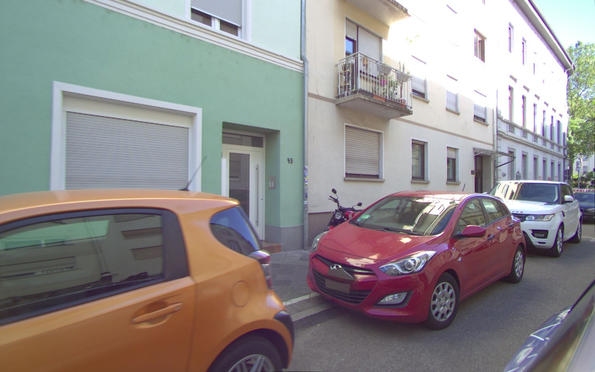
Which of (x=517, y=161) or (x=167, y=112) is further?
(x=517, y=161)

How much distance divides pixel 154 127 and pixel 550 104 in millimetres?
29345

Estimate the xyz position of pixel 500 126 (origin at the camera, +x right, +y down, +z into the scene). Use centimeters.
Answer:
(1091, -284, 1623)

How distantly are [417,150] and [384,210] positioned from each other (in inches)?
319

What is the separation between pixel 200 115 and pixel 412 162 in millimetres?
9279

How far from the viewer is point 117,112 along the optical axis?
5.05 meters

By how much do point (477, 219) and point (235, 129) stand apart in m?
4.95

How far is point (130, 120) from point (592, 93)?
53.3 metres

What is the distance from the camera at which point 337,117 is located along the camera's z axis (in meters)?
8.20

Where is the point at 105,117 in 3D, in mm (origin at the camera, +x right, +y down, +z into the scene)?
(-3008, -994, 4916)

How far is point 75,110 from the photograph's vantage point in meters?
4.68

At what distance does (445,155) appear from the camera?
484 inches

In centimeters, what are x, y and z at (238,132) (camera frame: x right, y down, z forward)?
(-124, -110, 697)

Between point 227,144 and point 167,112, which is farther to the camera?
point 227,144

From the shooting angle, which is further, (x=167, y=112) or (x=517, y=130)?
(x=517, y=130)

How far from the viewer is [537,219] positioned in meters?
6.84

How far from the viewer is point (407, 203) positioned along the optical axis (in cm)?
538

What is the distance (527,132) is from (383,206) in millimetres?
20848

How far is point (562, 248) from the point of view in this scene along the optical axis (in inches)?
272

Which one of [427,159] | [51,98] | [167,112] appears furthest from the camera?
[427,159]

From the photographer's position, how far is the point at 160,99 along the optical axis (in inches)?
209

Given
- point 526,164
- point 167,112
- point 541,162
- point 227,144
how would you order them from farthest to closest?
point 541,162
point 526,164
point 227,144
point 167,112

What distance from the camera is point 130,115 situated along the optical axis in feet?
16.9
